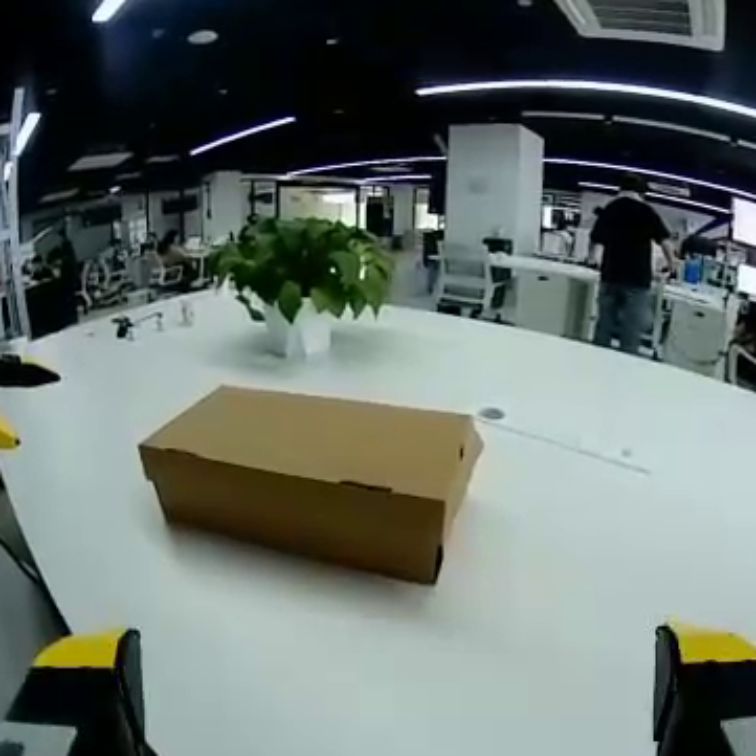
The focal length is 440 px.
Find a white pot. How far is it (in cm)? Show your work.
Location: (302, 338)
Endpoints: (269, 334), (331, 326)
Apparent size = √((331 − 269)² + (334 − 326)²) = 63 px
True size ≈ 13.5 cm
Depth = focal length × true size / apparent size = 440 × 13.5 / 63 = 94.3 cm
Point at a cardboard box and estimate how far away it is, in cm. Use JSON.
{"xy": [344, 480], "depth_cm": 33.4}
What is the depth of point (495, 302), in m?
3.40
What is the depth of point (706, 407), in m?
0.72
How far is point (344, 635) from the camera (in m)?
0.31
